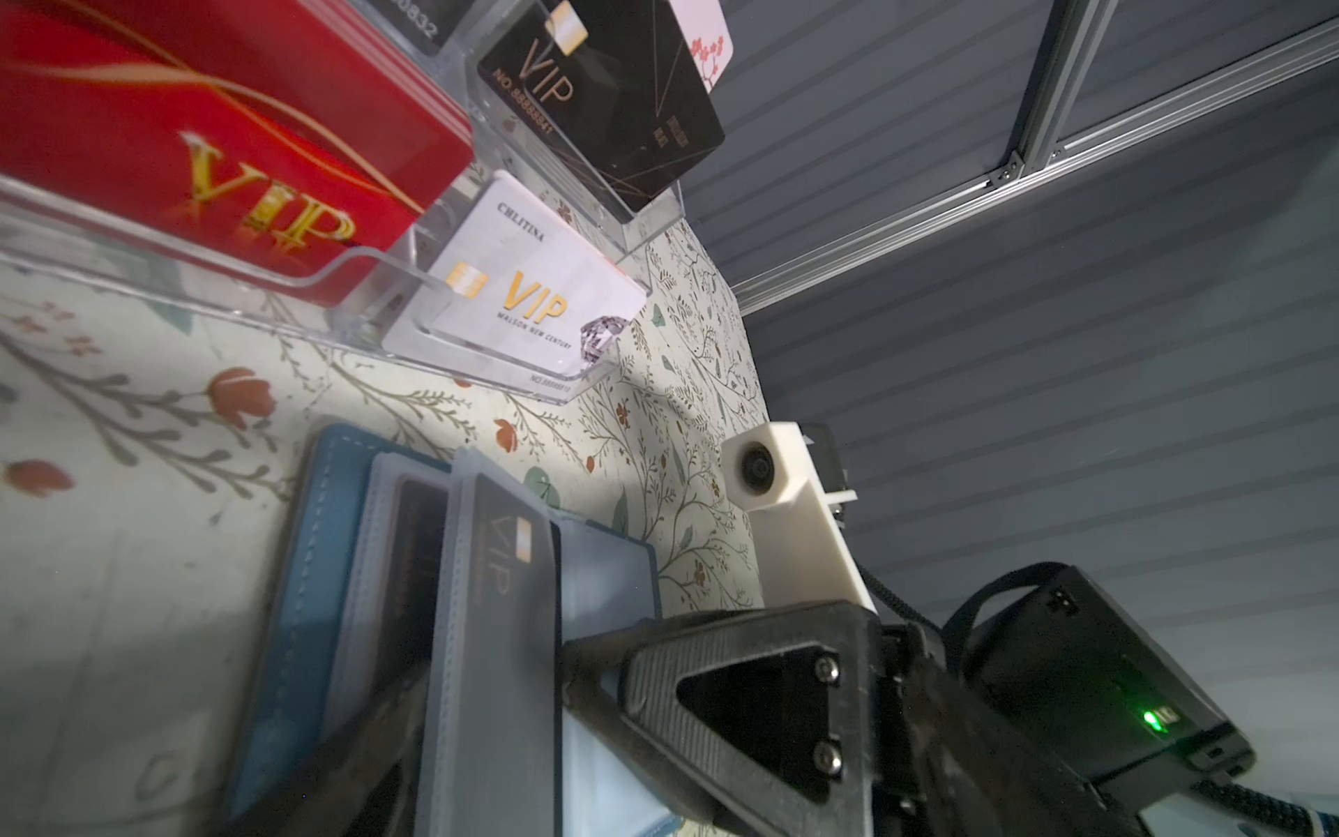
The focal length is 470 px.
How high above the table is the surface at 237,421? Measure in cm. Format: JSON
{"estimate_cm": 0.0}
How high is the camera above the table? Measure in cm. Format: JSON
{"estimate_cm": 11.2}
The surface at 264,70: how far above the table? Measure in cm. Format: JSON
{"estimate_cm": 4.4}
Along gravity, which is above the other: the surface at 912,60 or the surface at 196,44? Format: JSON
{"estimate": "surface at 912,60"}
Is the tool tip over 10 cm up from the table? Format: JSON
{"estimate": false}
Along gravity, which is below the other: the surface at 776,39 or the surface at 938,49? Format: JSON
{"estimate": "surface at 776,39"}
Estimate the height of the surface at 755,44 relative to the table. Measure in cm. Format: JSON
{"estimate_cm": 13.4}
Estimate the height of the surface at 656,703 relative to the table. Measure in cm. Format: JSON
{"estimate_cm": 4.6}
